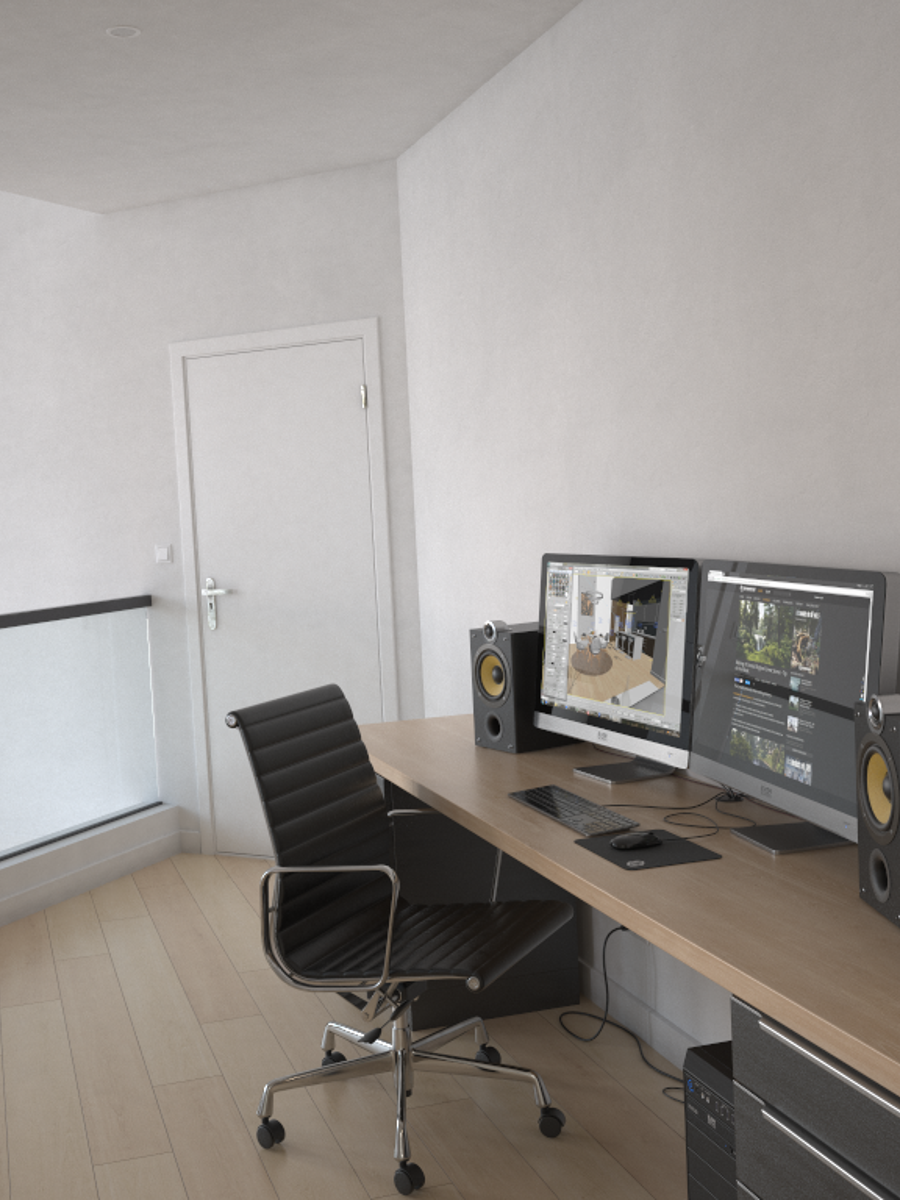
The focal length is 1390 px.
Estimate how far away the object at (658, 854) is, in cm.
267.3
